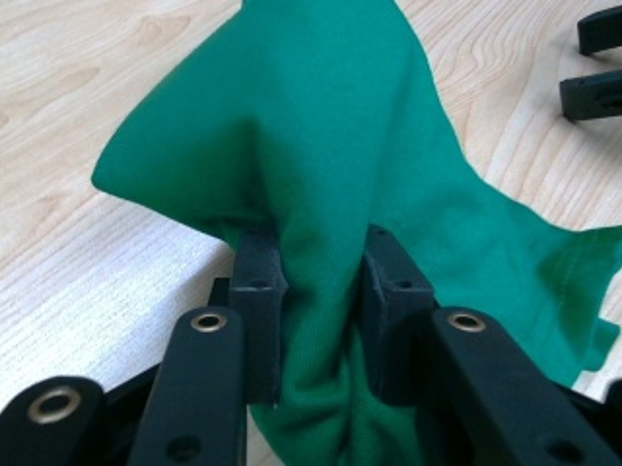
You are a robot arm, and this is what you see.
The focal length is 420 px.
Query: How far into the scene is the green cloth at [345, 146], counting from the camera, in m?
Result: I'd say 0.095 meters.
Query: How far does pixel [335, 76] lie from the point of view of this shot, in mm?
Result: Depth: 97 millimeters.
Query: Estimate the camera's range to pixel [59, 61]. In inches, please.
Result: Somewhere near 8.4 inches.
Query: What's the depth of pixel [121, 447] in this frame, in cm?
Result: 6.0 centimeters or so.
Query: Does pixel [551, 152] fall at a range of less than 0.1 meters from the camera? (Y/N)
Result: N
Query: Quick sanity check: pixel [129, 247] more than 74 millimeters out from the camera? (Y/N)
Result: Y
